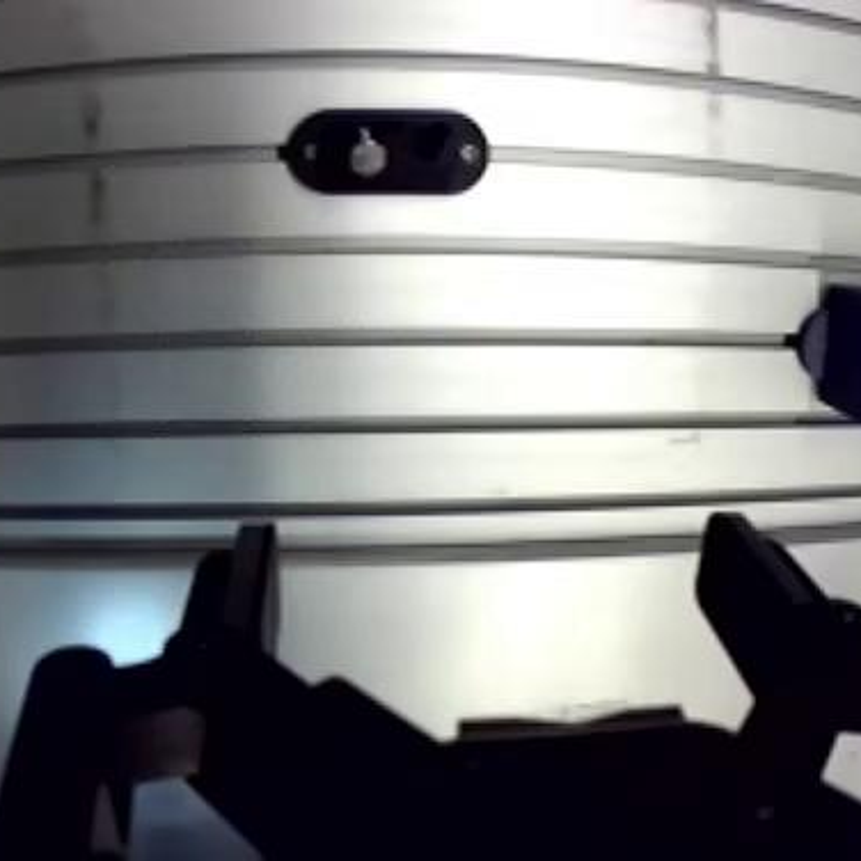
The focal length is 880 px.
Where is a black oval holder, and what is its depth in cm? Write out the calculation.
Pixel: (415, 175)
Edges: (278, 153), (488, 153)
Size in the image = 488 − 278 = 210 px
Physical size ≈ 11.0 cm
Depth = focal length × physical size / size in the image = 880 × 11.0 / 210 = 46.1 cm
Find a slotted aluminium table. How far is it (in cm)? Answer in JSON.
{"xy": [358, 459], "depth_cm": 49.8}
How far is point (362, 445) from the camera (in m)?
0.495
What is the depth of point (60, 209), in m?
0.450
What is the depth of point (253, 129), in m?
0.442
